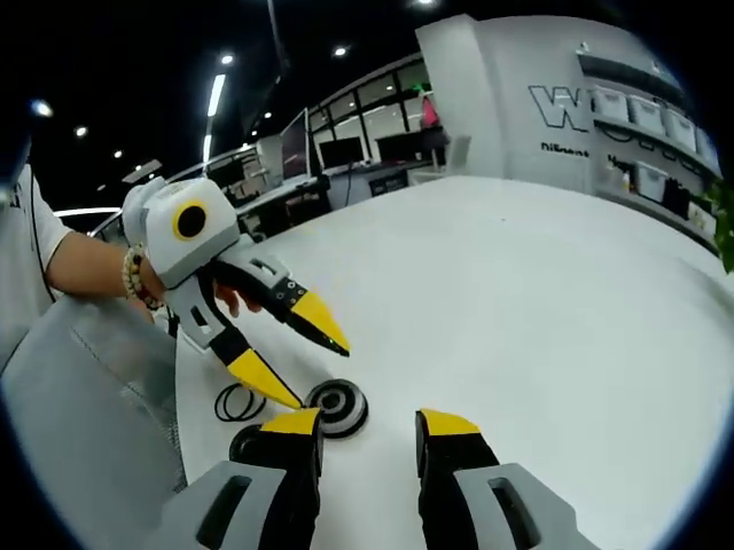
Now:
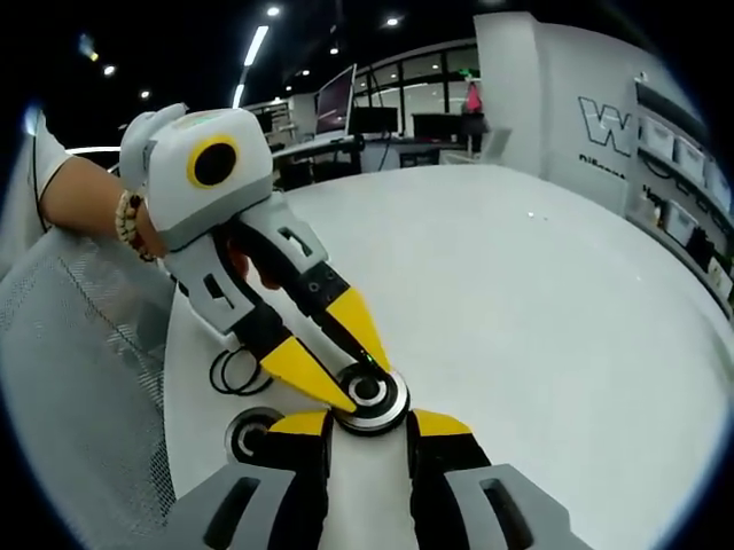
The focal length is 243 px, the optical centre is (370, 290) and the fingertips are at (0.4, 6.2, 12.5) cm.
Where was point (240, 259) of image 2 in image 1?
[229, 294]
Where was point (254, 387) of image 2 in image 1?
[251, 412]
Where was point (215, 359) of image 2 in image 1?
[218, 396]
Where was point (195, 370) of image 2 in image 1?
[201, 406]
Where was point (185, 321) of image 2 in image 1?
[189, 365]
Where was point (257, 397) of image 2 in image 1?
[254, 419]
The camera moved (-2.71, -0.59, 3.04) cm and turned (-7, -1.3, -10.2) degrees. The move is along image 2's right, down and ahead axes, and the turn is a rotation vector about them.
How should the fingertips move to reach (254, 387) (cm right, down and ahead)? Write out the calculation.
Same point in image 1: (251, 412)
Lens distortion: too large to triangulate
Estimated depth ~ 13.8 cm
Right of the camera ~ -7.7 cm
Down from the camera ~ 6.4 cm
From the fingertips = (right, down, depth) - fingertips = (-7.7, 6.4, 13.8) - (0.4, 6.2, 12.5) = (-8.1, 0.2, 1.3) cm
Between the fingers? no
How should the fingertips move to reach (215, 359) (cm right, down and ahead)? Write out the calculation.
Same point in image 1: (218, 396)
Lens distortion: too large to triangulate
Estimated depth ~ 15.5 cm
Right of the camera ~ -12.0 cm
Down from the camera ~ 5.3 cm
From the fingertips = (right, down, depth) - fingertips = (-12.0, 5.3, 15.5) - (0.4, 6.2, 12.5) = (-12.4, -0.9, 3.0) cm
Between the fingers? no
